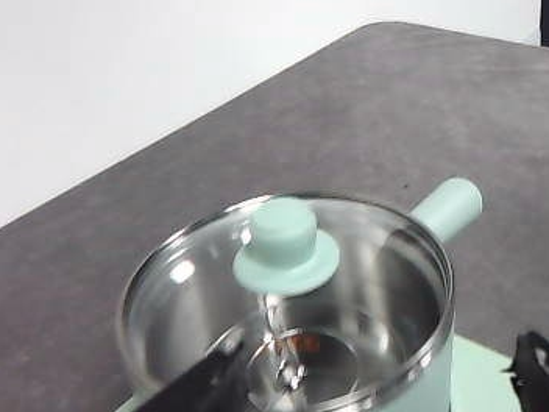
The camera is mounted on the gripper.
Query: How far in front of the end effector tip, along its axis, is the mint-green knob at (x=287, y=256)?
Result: 18.0 cm
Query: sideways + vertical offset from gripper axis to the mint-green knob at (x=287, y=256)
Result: left by 4.3 cm; down by 6.9 cm
